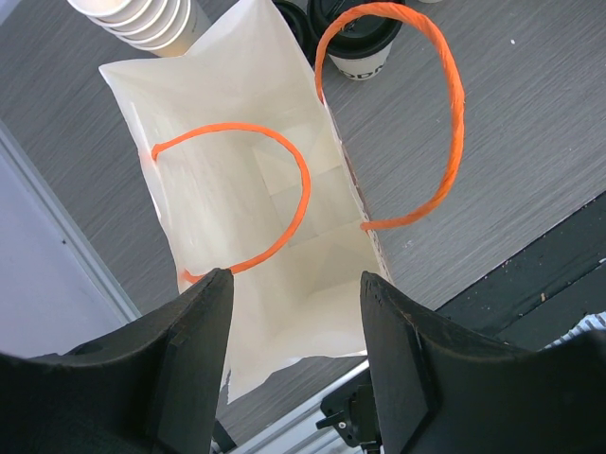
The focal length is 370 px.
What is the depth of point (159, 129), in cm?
24.1
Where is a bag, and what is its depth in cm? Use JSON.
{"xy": [223, 183], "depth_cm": 32.0}
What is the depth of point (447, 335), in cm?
7.9
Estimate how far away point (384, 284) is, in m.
0.12
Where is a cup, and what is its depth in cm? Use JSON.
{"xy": [358, 51], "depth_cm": 34.1}
